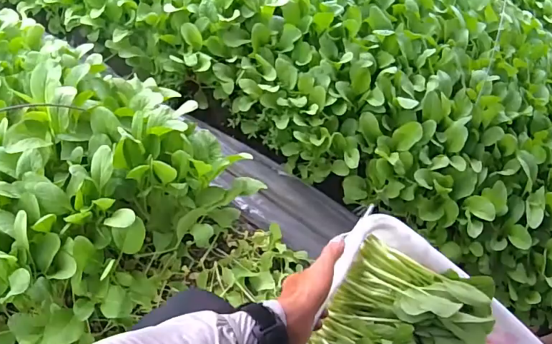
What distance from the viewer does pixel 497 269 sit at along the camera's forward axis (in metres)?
1.130

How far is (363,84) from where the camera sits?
116.7 cm

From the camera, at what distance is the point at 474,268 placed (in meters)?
1.078

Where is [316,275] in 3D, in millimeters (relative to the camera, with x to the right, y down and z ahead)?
(49, 116, 498)

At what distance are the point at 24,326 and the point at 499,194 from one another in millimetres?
1153

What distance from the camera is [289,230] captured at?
1.197 metres

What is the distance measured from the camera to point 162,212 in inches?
32.73

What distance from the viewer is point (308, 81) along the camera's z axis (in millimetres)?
1151

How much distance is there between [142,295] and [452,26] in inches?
53.75

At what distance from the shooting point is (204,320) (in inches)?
16.16

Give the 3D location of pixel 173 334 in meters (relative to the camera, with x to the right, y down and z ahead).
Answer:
(-0.091, 0.151, 0.380)

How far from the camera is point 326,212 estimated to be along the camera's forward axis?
4.022ft

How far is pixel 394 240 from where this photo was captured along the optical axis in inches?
28.15

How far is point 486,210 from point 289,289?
2.571ft

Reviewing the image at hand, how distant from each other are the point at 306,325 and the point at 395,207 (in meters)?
0.759

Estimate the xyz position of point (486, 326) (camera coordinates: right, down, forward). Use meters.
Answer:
(0.323, 0.205, 0.560)
